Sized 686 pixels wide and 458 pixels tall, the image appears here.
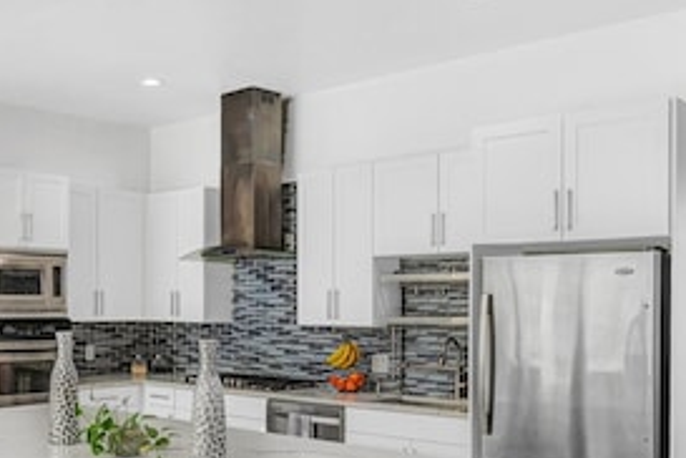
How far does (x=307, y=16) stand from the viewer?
4494 mm

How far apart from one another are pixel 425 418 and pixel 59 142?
3.48m

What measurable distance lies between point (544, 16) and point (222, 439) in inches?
114

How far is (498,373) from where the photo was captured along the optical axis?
4203 mm

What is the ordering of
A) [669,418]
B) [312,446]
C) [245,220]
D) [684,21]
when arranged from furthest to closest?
[245,220] → [684,21] → [669,418] → [312,446]

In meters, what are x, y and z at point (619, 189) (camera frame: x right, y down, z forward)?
(1.17, -0.15, 4.09)

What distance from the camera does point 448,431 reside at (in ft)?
15.3

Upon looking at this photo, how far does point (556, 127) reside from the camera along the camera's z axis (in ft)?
14.1

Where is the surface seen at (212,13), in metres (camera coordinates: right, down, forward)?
(-0.66, -1.05, 4.40)

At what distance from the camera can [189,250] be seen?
6.35 meters

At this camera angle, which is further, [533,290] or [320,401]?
[320,401]

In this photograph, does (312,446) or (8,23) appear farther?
(8,23)

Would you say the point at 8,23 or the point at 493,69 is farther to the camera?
the point at 493,69

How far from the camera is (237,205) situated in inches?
234

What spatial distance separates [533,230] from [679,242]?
607 mm

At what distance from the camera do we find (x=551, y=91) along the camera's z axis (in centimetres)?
499

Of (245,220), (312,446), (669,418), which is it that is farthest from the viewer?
(245,220)

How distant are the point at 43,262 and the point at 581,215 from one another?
3.43 meters

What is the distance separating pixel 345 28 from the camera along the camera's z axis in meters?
4.72

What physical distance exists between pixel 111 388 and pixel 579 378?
333 centimetres

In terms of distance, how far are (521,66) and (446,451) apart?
2.12 m

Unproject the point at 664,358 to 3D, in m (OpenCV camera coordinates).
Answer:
(1.33, 0.56, 3.92)

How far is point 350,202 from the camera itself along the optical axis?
18.1 feet
